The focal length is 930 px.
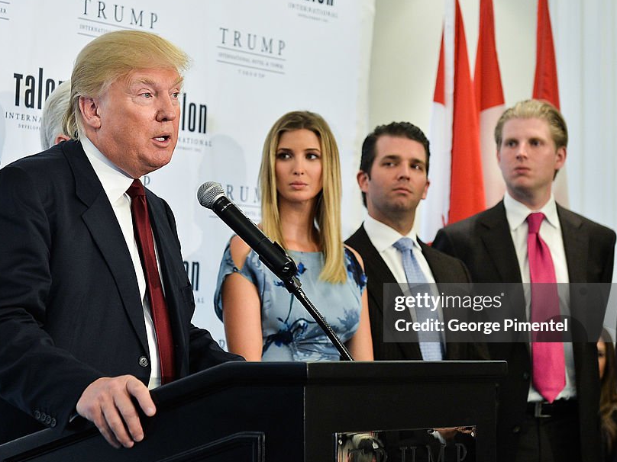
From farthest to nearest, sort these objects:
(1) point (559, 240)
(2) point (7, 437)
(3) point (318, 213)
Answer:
(1) point (559, 240) > (3) point (318, 213) > (2) point (7, 437)

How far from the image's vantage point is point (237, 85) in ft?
13.6

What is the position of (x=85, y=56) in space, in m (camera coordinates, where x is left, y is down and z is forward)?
(0.49, -0.39, 2.05)

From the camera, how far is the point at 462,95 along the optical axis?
5115 mm

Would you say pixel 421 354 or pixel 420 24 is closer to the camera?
pixel 421 354

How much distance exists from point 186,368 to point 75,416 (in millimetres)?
517

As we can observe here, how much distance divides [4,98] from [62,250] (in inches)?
73.4

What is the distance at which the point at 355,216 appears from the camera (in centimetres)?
448

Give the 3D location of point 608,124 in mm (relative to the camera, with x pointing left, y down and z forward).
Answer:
(-1930, -684, 5957)

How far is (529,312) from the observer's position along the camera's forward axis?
3865mm

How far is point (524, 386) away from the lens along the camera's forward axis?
369 cm

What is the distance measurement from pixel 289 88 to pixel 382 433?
10.5 ft

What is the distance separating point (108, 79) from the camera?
200cm

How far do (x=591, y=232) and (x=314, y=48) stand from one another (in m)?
1.53

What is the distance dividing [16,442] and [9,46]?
2.31 metres

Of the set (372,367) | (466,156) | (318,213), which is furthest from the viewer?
(466,156)

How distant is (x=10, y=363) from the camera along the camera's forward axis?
1.51 metres

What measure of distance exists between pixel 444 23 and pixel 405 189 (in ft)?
6.25

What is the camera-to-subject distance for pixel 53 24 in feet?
11.8

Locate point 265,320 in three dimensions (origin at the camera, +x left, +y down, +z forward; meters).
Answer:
(0.14, 0.29, 3.00)

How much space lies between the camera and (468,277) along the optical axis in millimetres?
3723

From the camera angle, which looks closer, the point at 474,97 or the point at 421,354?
the point at 421,354

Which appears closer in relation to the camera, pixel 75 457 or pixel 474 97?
pixel 75 457
